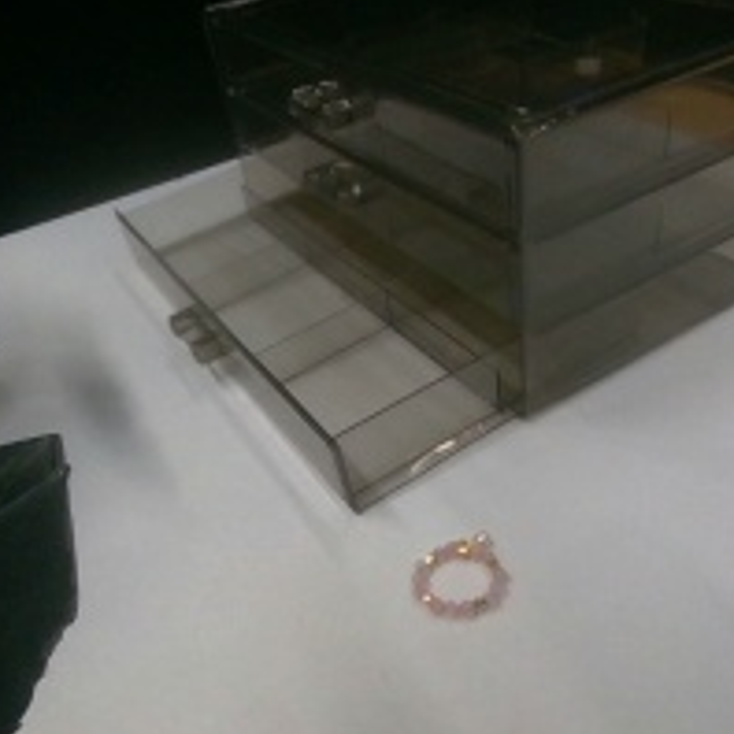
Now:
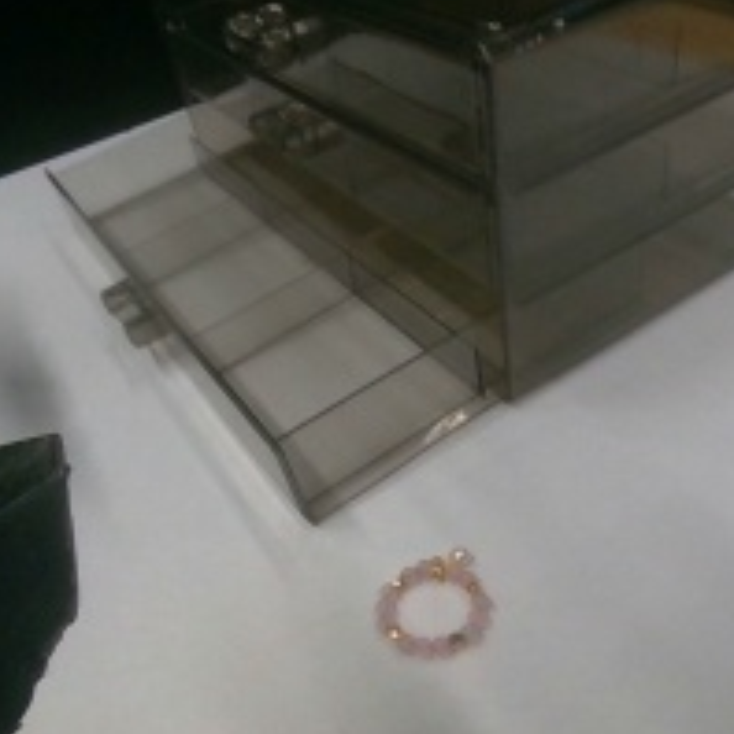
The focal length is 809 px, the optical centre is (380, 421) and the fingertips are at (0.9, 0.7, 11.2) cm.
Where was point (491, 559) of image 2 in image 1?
[509, 542]
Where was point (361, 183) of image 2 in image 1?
[399, 231]
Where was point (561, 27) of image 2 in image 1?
[573, 112]
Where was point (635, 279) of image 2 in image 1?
[632, 319]
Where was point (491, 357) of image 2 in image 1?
[508, 379]
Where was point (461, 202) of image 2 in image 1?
[488, 249]
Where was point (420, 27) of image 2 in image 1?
[458, 107]
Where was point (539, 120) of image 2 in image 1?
[556, 184]
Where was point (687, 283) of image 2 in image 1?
[676, 324]
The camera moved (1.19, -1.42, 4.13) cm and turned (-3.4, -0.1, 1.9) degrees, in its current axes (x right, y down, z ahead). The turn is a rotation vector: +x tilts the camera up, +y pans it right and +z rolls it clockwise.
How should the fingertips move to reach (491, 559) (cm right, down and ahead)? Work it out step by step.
Match in image 1: (509, 542)
Lens distortion: small
Corrected for the turn = (509, 542) rotated by (3.4, 0.1, -1.9) degrees = (513, 489)
Shift in y = 489 - 559 = -70 px
Pixels from centre = 489 - 421 = 68 px
Depth = (focal length * move down - pixels from centre * move ahead) / shift = (809 * (-1.42) - 68 * 4.13) / (-70) = (-1148.78 - 280.84) / (-70) = -1429.62 / (-70) = 20.4 cm
Right of the camera = (x - centre x) * depth / focal length = (491 - 380) * 20.4 / 809 = 2.8 cm
Down from the camera = (y - centre y) * depth / focal length = (559 - 421) * 20.4 / 809 = 3.5 cm
From the fingertips = (right, down, depth) - fingertips = (2.8, 3.5, 20.4) - (0.9, 0.7, 11.2) = (1.9, 2.8, 9.2) cm
Between the fingers? no
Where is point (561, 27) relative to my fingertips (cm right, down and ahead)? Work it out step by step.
Match in image 1: (573, 112)
Lens distortion: small
Corrected for the turn = (573, 112) rotated by (3.4, 0.1, -1.9) degrees = (568, 49)
Shift in y = 49 - 27 = 22 px
Pixels from centre = 49 - 421 = -372 px
Depth = (focal length * move down - pixels from centre * move ahead) / shift = (809 * (-1.42) - (-372) * 4.13) / 22 = (-1148.78 - (-1536.36)) / 22 = 387.58 / 22 = 17.6 cm
Right of the camera = (x - centre x) * depth / focal length = (561 - 380) * 17.6 / 809 = 3.9 cm
Down from the camera = (y - centre y) * depth / focal length = (27 - 421) * 17.6 / 809 = -8.6 cm
From the fingertips = (right, down, depth) - fingertips = (3.9, -8.6, 17.6) - (0.9, 0.7, 11.2) = (3.0, -9.3, 6.4) cm
Between the fingers? no
